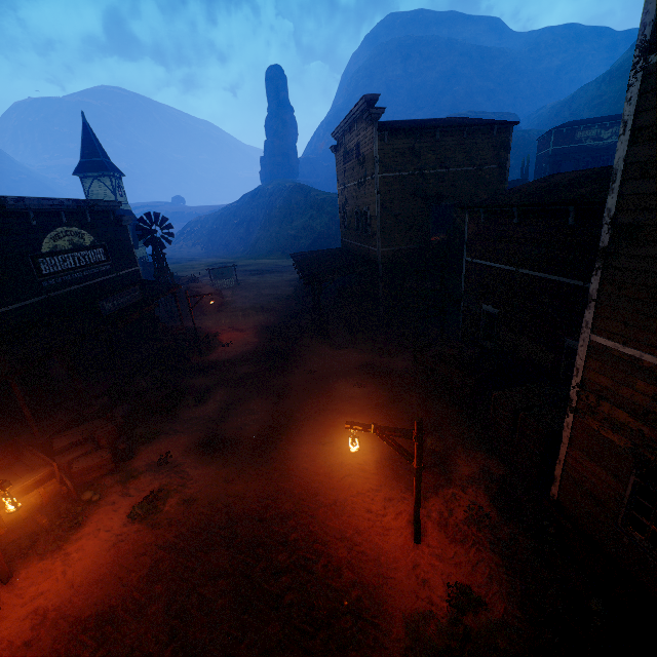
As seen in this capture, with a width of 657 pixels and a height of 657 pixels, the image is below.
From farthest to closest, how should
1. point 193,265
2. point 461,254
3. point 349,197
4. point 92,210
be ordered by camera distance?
point 193,265, point 349,197, point 461,254, point 92,210

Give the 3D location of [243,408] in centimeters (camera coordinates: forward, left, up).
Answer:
(1375, 354, -333)

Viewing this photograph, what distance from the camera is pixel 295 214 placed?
65.2 metres

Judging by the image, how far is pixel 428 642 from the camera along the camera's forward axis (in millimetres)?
5879

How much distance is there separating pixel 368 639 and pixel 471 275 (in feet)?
40.8

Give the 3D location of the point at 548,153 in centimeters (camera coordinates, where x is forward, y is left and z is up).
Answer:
(4200, -2815, 2238)

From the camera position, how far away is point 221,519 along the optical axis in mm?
8766

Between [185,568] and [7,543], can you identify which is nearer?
[185,568]

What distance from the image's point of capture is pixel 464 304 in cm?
1477

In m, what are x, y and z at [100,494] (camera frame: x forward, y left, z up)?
(9.84, 6.84, -4.97)

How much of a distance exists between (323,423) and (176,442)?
542 centimetres

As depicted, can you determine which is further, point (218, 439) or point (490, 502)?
point (218, 439)

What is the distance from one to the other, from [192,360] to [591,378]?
18041mm

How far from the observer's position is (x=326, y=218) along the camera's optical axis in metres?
61.5

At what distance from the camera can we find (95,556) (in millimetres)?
8070

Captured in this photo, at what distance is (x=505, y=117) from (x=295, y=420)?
97.4 metres

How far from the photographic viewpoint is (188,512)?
9078 millimetres

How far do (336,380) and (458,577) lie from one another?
915 centimetres

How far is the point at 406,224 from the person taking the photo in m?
19.1

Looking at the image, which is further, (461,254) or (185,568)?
(461,254)

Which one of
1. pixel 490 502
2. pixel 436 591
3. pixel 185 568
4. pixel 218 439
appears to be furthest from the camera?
pixel 218 439

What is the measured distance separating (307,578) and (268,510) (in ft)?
7.05

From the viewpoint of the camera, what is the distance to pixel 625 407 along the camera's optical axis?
17.7ft
